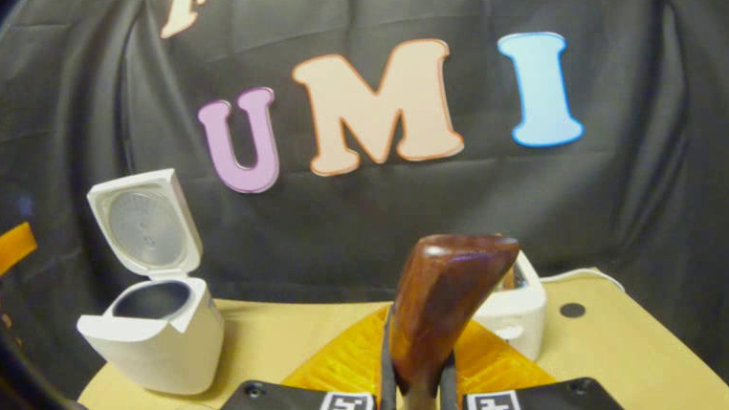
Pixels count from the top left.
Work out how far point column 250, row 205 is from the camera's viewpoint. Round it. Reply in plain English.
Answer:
Looking through the camera, point column 250, row 205 is about 79 cm away.
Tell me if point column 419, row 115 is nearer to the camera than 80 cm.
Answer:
Yes
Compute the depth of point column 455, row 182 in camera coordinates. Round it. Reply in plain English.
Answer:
The photo places point column 455, row 182 at a depth of 67 cm.
